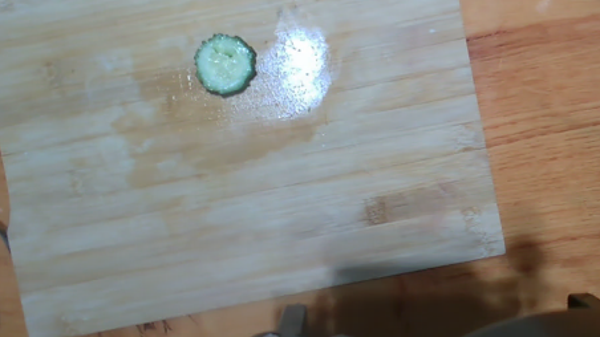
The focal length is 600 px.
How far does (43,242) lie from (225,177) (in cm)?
13.2

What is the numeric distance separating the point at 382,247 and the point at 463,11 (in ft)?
0.573

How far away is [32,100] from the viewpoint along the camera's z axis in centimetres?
41.9

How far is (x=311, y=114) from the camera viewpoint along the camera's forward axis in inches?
16.11

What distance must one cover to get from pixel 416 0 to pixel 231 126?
152mm

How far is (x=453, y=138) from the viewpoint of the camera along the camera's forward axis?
1.328 ft

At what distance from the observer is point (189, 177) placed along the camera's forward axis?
1.360 ft

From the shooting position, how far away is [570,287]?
1.368 ft

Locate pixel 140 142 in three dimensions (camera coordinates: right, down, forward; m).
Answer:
(-0.109, -0.018, 0.415)

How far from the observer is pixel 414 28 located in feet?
1.325

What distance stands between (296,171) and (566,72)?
20.1 centimetres

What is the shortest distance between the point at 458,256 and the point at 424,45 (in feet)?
0.480

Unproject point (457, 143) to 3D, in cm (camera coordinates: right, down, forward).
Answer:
(10.7, -1.7, 40.5)

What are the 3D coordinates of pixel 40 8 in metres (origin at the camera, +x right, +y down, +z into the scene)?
(-0.175, -0.108, 0.417)

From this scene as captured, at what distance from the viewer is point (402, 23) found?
1.326 feet

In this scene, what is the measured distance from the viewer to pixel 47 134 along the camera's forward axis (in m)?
0.419

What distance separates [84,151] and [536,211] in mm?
316

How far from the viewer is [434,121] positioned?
1.329 ft
